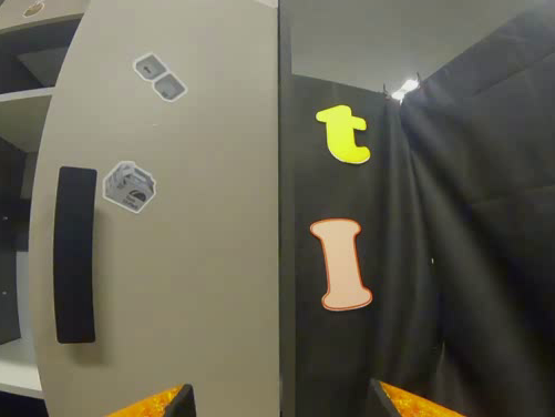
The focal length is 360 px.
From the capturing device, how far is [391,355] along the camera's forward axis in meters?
0.967

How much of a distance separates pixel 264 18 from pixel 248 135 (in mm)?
212

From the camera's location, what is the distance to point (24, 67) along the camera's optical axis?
58.3 centimetres

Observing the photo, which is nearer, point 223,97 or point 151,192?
point 151,192

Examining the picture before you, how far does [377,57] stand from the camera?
4.786 feet

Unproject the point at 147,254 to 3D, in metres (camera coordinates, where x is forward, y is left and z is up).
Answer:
(0.315, 0.122, -0.048)

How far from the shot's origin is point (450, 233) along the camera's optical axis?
0.990 m

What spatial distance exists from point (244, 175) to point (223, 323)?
177 millimetres

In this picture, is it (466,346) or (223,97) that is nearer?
(223,97)

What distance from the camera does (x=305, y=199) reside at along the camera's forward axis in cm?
102.0

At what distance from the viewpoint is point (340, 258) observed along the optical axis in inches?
39.59

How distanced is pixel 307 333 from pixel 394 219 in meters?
0.491

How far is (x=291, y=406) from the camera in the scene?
13.94 inches

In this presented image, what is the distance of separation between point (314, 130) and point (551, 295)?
2.881 feet

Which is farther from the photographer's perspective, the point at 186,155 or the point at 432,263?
the point at 432,263

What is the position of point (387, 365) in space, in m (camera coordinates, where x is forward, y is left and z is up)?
(0.958, -0.343, -0.542)

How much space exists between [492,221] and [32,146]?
3.820ft

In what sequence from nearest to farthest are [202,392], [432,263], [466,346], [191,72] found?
[202,392] < [191,72] < [466,346] < [432,263]

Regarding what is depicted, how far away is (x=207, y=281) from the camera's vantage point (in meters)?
0.340

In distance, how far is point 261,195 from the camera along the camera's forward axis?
0.383 metres

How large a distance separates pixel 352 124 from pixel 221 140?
0.902 m

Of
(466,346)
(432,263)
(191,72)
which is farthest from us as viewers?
(432,263)

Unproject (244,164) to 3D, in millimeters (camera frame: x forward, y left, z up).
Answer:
(379, 36, 54)
